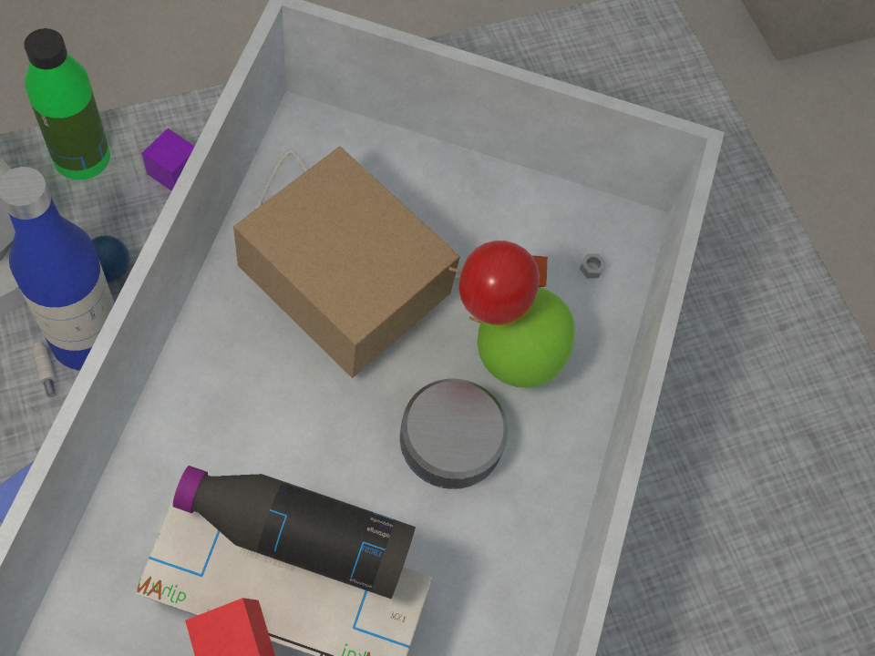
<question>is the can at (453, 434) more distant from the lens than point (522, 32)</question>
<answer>no</answer>
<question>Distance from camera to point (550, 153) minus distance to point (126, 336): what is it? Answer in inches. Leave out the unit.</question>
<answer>7.3</answer>
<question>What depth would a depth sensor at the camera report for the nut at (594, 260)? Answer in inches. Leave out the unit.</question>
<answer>39.8</answer>
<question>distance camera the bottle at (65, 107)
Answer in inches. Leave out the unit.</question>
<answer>36.1</answer>
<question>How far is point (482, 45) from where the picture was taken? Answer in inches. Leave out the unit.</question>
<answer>44.0</answer>
